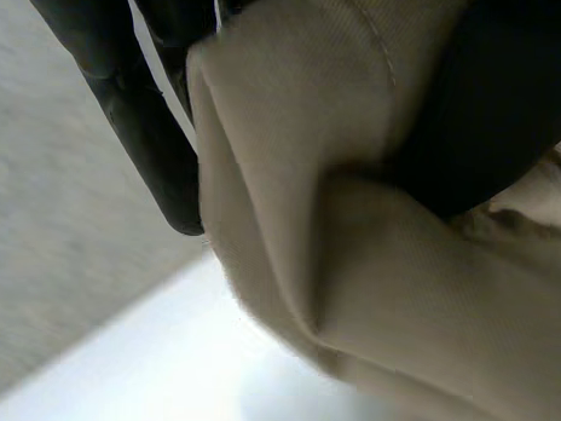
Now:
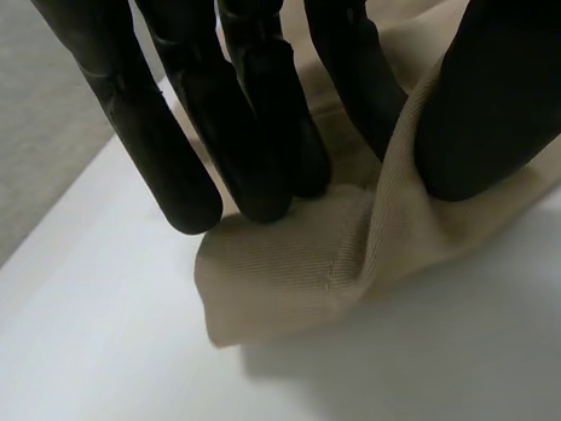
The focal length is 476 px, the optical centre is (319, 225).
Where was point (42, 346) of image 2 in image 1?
out of view
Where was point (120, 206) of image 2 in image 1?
[191, 330]
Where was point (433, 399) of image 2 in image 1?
out of view
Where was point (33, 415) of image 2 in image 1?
out of view
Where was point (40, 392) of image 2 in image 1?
out of view
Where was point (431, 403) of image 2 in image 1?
out of view
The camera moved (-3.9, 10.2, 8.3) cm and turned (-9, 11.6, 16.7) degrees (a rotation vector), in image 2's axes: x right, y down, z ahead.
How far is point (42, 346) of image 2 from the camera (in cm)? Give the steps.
Same point in image 1: out of view, so can't triangulate
Depth by eye ≈ 34.2 cm
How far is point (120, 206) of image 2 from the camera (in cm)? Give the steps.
Same point in image 1: (191, 330)
Lens distortion: small
Corrected for the turn = (191, 330) rotated by (9, -11.6, -16.7) degrees = (114, 307)
Parallax in y = 307 - 206 = 101 px
Pixels from centre = 307 - 225 = 82 px
Depth = (focal length * move down - pixels from centre * move ahead) / parallax = (476 * 10.2 - 82 * 8.3) / 101 = (4855.2 - 680.6) / 101 = 4174.6 / 101 = 41.3 cm
